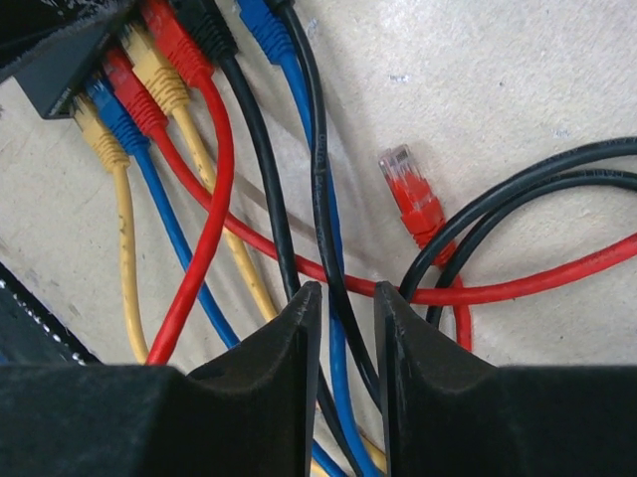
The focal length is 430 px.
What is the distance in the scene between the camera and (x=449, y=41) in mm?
136

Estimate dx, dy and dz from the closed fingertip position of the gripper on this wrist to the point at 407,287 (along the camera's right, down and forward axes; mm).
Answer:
(22, -11, 4)

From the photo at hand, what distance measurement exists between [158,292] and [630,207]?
0.695ft

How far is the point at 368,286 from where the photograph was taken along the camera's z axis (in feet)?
0.540

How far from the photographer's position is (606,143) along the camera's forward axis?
0.122 metres

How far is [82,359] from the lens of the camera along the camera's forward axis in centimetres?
27.9

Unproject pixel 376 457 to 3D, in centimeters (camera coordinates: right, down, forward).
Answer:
(2.7, 10.2, 19.6)

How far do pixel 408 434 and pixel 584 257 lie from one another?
9.5 centimetres

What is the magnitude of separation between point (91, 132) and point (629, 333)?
0.224 meters

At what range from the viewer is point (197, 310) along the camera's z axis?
22.3 centimetres

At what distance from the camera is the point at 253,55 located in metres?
0.168

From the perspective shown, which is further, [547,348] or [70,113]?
[70,113]

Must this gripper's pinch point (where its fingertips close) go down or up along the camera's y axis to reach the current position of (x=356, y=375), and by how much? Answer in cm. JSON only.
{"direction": "down", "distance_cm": 3.2}

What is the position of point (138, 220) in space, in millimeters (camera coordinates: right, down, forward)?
(-89, -9, 222)

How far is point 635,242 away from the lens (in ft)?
0.390

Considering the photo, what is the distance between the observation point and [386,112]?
15.1 cm

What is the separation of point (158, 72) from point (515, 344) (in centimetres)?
16.9

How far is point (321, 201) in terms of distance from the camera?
0.489 ft

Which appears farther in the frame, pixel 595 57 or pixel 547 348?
pixel 547 348

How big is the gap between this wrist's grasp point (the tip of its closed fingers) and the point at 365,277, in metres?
0.031

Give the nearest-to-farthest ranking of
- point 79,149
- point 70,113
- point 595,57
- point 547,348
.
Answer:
point 595,57, point 547,348, point 70,113, point 79,149

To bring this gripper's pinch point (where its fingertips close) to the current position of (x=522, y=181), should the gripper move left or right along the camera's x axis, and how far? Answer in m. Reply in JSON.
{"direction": "right", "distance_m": 0.054}

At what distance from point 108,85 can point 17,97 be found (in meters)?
0.087

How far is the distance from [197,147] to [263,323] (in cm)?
8.5

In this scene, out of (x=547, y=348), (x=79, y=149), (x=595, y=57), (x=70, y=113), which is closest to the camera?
(x=595, y=57)

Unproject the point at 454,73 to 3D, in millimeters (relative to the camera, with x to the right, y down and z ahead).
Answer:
(44, -54, 138)

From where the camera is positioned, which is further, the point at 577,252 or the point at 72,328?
the point at 72,328
